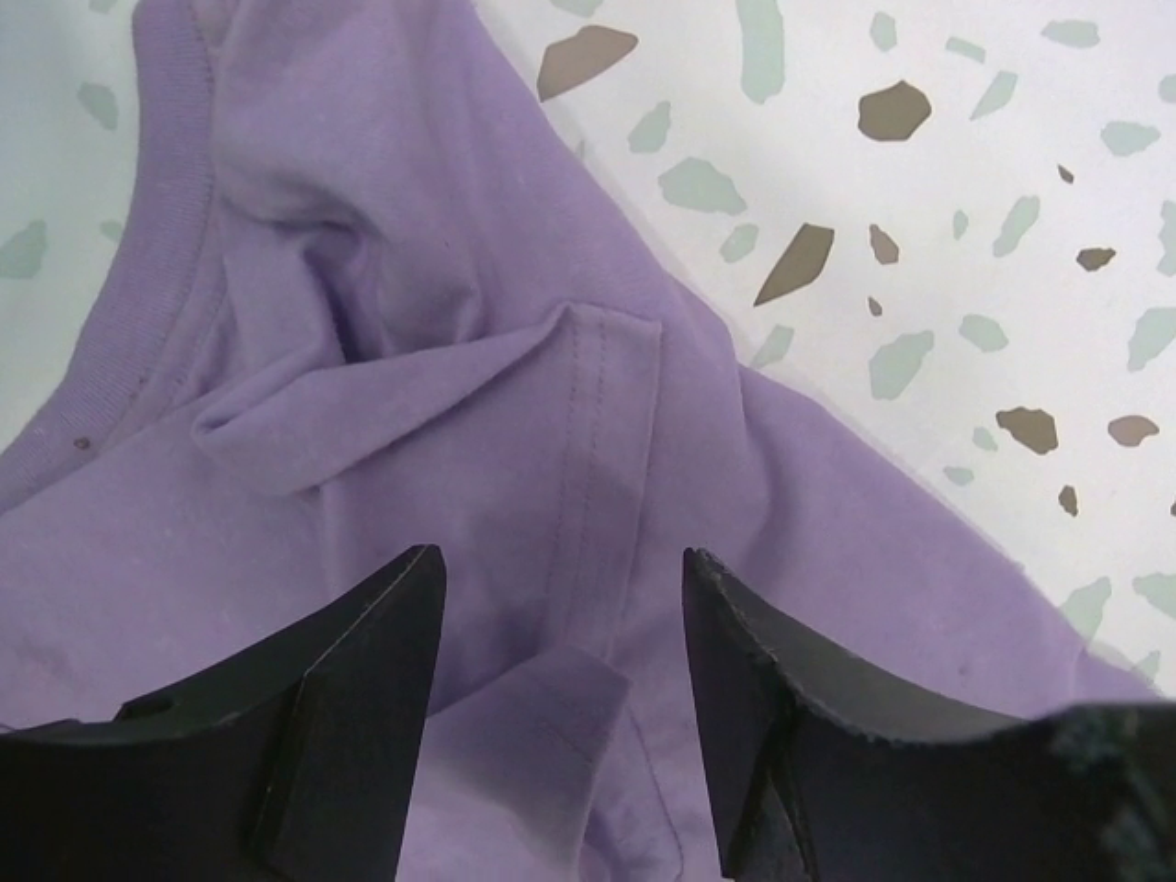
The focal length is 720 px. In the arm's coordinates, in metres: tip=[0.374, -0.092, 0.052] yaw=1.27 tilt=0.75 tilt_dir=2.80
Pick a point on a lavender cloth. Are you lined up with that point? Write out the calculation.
Lavender cloth: at (381, 329)
Spot straight below the gripper: (560, 536)
Offset right in the image ~ -0.042 m
Offset up in the image ~ 0.050 m
Image right, in the arm's axes = (cos(yaw), sin(yaw)) = (cos(1.27), sin(1.27)) = (0.296, 0.955)
Image up, in the arm's axes = (-sin(yaw), cos(yaw)) = (-0.955, 0.296)
Move = offset right * image right + offset up * image up = -0.042 * (0.296, 0.955) + 0.050 * (-0.955, 0.296) = (-0.060, -0.025) m
Target = tip + move = (0.374, -0.092) + (-0.060, -0.025) = (0.314, -0.117) m
Distance to move = sqrt((-0.060)**2 + (-0.025)**2) = 0.065 m
Lined up (within 0.02 m)? 0.065 >= 0.02, so no
